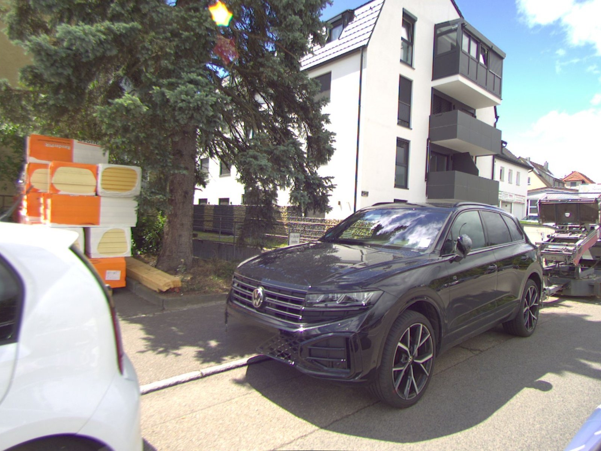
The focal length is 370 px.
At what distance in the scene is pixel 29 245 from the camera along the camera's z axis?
1610 millimetres

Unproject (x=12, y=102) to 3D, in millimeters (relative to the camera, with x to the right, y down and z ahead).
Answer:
(-4515, -1862, 5967)

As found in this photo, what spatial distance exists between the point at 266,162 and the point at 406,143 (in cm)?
1343

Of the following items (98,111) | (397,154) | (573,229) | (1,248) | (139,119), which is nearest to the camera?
(1,248)

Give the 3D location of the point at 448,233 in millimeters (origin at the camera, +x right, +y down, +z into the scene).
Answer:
(1494, 80, 3702)

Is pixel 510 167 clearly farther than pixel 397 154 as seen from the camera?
Yes

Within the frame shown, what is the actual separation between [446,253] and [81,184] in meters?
5.50

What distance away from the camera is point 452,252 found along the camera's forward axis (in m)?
3.63

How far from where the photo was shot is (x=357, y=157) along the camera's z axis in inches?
619

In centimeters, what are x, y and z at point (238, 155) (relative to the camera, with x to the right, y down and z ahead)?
(-97, -107, 592)

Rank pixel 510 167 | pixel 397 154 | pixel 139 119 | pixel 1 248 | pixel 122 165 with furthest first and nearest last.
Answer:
1. pixel 510 167
2. pixel 397 154
3. pixel 122 165
4. pixel 139 119
5. pixel 1 248

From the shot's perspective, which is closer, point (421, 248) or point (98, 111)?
point (421, 248)

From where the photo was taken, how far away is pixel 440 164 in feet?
64.7

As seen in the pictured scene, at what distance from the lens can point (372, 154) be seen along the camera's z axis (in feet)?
52.1

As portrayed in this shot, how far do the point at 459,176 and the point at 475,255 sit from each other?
15271mm

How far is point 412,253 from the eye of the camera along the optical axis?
11.0ft

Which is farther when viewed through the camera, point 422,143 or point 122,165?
point 422,143

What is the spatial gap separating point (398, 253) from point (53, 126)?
7.17 m

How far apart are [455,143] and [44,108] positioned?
18170 mm

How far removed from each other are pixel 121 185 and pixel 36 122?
8.65ft

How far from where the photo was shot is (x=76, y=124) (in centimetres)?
839

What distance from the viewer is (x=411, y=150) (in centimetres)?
1776

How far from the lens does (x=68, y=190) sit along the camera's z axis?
5.87 metres
